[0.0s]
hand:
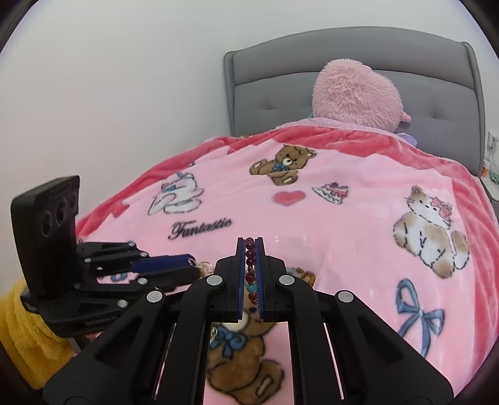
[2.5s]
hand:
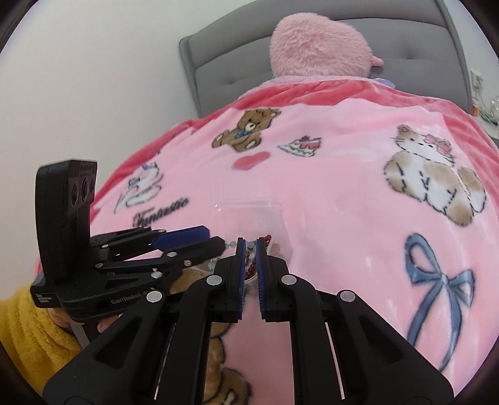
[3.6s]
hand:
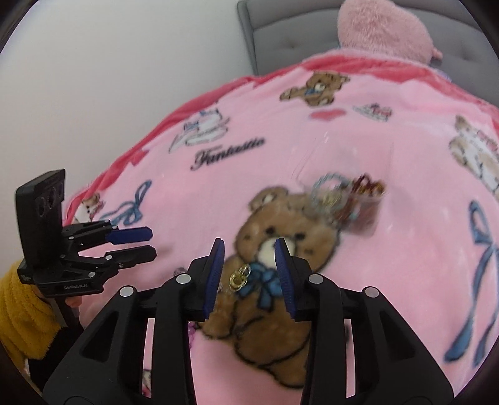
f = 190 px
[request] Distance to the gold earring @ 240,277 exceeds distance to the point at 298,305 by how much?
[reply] Estimated 0.127 meters.
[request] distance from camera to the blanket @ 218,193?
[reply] Roughly 0.312 meters.
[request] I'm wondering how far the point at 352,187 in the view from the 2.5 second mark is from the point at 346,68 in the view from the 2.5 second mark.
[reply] roughly 0.548 meters
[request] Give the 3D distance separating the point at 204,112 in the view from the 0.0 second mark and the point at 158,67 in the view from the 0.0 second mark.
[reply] About 0.427 meters apart.
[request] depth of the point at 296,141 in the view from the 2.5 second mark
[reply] I'd say 0.440 meters.
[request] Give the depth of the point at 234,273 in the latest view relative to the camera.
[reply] Roughly 0.198 meters from the viewpoint.
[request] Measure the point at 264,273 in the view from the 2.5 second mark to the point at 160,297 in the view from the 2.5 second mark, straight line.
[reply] Approximately 0.048 meters.
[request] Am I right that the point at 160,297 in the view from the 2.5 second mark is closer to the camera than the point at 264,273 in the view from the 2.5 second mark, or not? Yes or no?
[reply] yes
